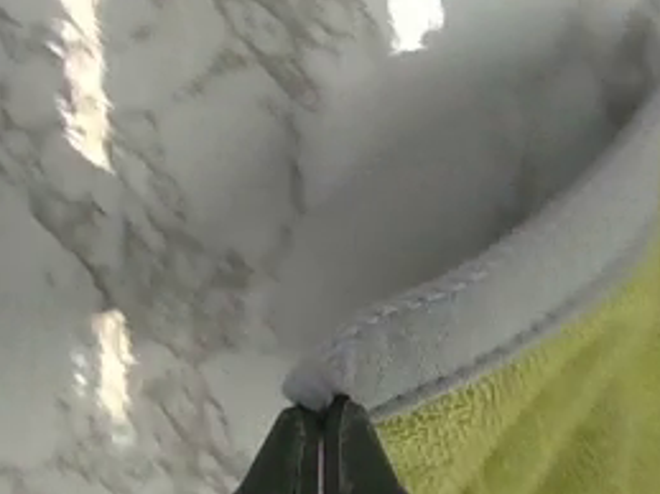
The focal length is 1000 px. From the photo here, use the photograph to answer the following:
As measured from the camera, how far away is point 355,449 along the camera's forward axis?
120mm

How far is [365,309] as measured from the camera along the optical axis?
18.5cm

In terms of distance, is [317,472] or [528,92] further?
[528,92]

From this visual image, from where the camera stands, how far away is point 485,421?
0.17 m

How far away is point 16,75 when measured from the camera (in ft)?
0.44

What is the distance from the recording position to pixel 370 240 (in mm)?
179

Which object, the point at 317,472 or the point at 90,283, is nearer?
the point at 317,472

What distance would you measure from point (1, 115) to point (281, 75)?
0.141 ft

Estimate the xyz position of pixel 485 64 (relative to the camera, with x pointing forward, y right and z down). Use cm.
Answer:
(17.6, 2.7, -3.2)

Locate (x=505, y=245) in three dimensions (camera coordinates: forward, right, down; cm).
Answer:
(17.3, 3.0, 0.0)

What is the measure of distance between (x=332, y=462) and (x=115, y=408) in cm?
6.0

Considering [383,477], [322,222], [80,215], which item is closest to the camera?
[383,477]

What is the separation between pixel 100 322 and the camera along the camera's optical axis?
15.7 centimetres

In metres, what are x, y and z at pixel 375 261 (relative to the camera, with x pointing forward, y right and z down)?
(0.181, 0.008, 0.003)

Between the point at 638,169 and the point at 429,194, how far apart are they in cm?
4.4

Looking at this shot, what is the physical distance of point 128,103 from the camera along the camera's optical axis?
145 mm

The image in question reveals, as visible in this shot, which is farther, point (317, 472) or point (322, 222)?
point (322, 222)

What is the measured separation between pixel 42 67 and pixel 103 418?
0.06 m

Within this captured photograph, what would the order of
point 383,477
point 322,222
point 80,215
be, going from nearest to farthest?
point 383,477, point 80,215, point 322,222

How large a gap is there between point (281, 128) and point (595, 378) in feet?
0.30

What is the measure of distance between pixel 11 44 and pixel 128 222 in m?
0.03

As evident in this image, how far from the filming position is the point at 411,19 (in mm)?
164

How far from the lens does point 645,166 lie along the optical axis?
0.645 ft
